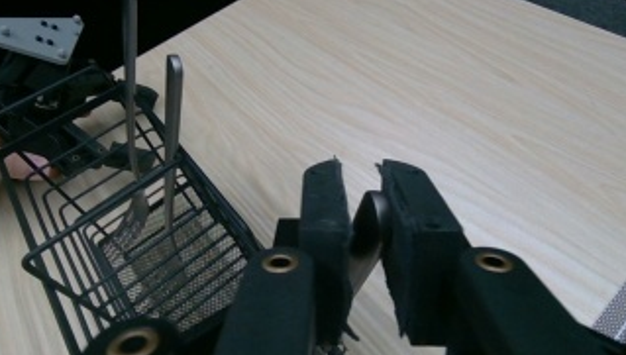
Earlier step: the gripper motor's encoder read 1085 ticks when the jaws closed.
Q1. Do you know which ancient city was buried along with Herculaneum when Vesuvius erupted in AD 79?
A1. Pompeii

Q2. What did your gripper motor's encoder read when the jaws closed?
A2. 1085 ticks

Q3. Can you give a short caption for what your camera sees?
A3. Robot gripper beside a wire cutlery basket

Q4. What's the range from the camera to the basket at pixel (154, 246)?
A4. 331mm.

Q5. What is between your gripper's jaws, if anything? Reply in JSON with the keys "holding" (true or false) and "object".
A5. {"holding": true, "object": "shiny metal utensil"}

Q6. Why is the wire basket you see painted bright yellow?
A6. It isn't yellow; it's black.

